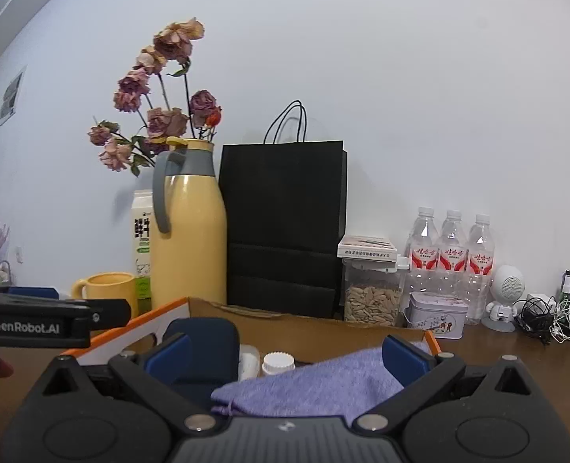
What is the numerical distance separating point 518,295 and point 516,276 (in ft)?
0.136

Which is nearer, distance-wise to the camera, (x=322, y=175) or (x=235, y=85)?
(x=322, y=175)

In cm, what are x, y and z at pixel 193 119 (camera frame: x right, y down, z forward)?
(-16.9, -21.3, 50.5)

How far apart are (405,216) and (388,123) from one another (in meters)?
0.203

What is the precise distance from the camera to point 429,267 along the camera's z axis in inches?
20.19

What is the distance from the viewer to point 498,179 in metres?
0.504

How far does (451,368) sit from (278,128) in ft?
2.069

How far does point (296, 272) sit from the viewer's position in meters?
0.527

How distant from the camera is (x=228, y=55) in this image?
0.664 m

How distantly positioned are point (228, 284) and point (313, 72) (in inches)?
19.97

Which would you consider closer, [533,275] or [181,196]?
[181,196]

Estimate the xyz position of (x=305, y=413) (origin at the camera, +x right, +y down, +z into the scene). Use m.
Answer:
(0.012, 0.110, 0.153)

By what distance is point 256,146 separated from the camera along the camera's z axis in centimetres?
55.8

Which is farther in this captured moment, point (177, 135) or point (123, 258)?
point (123, 258)

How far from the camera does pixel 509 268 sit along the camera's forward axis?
0.466m

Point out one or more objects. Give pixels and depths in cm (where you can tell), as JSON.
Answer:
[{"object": "tin", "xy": [435, 319], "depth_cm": 43.4}, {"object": "purple cloth", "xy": [319, 385], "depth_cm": 17.5}, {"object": "white cap", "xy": [278, 363]}, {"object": "case", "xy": [208, 349], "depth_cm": 22.9}]

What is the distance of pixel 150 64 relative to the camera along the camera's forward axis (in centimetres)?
49.1

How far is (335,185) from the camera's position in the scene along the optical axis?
494mm
